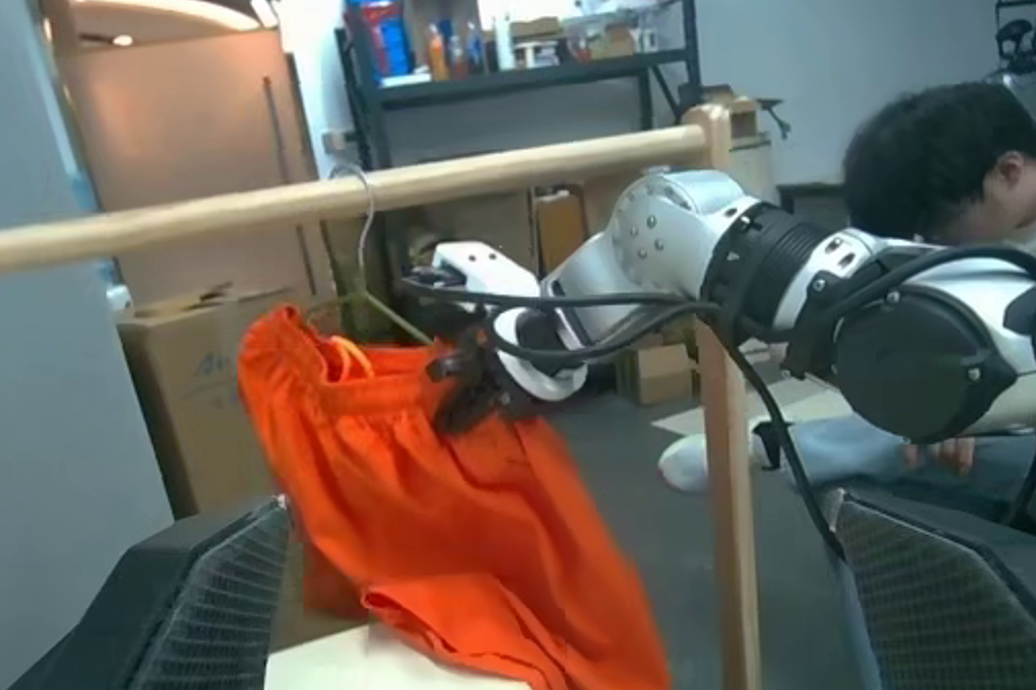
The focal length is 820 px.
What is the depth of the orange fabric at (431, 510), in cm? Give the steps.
Real size: about 30.3 cm
Endpoints: (246, 404), (658, 641)
Size in the image = sqrt((658 - 246)^2 + (641 - 404)^2) = 475 px
Distance = focal length * real size / size in the image = 820 * 30.3 / 475 = 52.3 cm
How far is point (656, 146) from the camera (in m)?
0.511
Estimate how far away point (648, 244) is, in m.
0.423
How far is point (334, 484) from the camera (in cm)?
51.6
